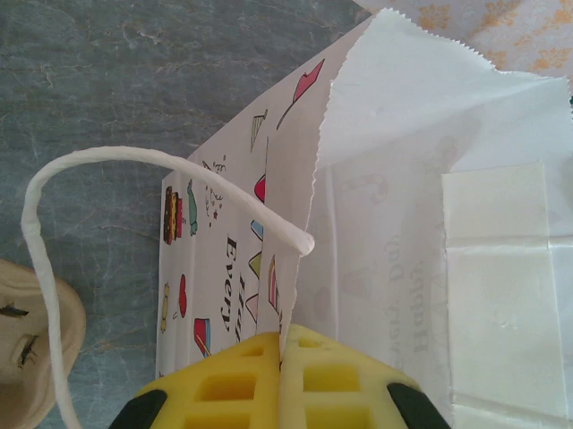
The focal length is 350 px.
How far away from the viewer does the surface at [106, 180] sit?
0.316 m.
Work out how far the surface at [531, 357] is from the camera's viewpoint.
0.158 m.
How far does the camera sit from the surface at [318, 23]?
0.480 m.
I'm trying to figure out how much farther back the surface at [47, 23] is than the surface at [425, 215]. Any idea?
0.114 m.
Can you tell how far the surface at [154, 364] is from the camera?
0.307 m.
